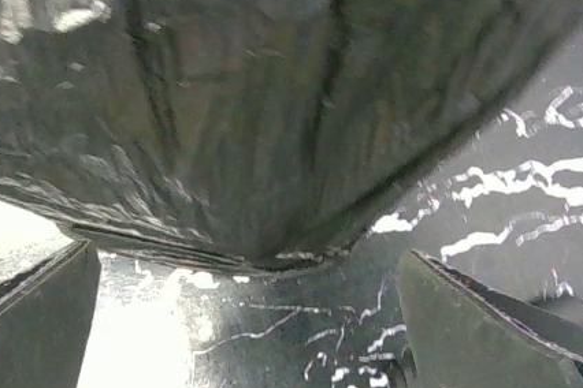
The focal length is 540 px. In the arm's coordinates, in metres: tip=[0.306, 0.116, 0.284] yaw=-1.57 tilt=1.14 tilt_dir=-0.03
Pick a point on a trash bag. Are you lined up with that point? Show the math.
Trash bag: at (204, 63)
Going straight down, the gripper lands at: (224, 314)
Offset right in the image ≈ -0.010 m
Offset up in the image ≈ 0.039 m
Image right, in the arm's axes = (cos(yaw), sin(yaw)) = (cos(-1.57), sin(-1.57)) = (0.001, -1.000)
Image up, in the arm's axes = (-sin(yaw), cos(yaw)) = (1.000, 0.001)
Move = offset right · image right + offset up · image up = -0.010 · (0.001, -1.000) + 0.039 · (1.000, 0.001) = (0.039, 0.010) m
New position = tip + move = (0.306, 0.116) + (0.039, 0.010) = (0.345, 0.126) m
Distance to move = √(0.039² + 0.010²) = 0.040 m
Lined up (within 0.02 m)? 0.040 ≥ 0.02, so no
